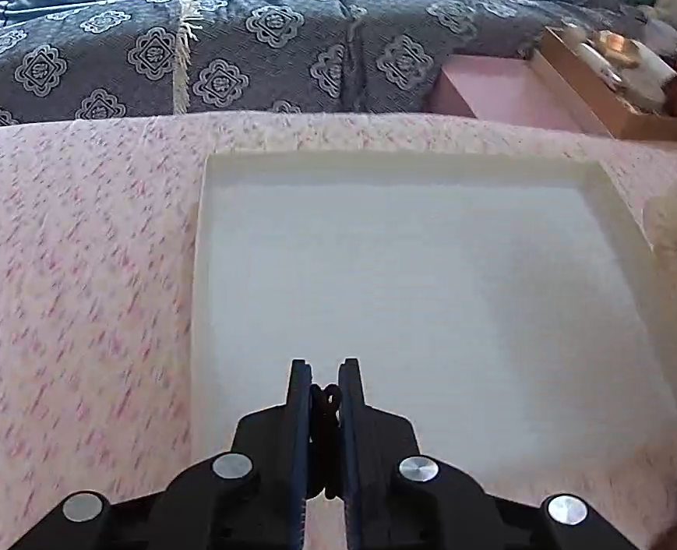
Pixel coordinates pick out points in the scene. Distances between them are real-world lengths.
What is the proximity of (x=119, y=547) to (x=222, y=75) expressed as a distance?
2.235ft

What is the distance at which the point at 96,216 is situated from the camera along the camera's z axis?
322 millimetres

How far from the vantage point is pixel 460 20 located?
25.88 inches

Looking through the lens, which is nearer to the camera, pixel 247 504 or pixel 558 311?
pixel 247 504

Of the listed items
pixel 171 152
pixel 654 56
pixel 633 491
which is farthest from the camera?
pixel 654 56

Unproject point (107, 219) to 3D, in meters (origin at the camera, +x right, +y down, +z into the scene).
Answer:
(-0.169, -0.040, 0.322)

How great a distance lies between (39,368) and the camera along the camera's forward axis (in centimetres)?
25.0

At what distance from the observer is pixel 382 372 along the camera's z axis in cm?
27.7

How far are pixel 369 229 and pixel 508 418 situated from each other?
0.522 feet

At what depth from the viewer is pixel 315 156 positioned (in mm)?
335

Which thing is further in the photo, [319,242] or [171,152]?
[171,152]

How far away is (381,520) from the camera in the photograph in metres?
0.067

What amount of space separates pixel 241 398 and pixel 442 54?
0.609 m

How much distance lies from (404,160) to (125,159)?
0.735 ft

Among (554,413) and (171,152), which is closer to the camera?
(554,413)

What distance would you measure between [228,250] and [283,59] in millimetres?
444

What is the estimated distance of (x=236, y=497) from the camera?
0.225 feet

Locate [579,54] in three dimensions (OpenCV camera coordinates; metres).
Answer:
(0.357, -0.318, 0.591)

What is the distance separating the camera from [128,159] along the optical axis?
1.182 feet

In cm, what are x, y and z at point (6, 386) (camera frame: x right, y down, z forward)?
(-20.2, 7.0, 23.9)

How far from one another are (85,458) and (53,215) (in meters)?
0.190

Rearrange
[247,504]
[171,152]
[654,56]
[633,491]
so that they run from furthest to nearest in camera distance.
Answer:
1. [654,56]
2. [171,152]
3. [633,491]
4. [247,504]

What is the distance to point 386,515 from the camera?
68 mm
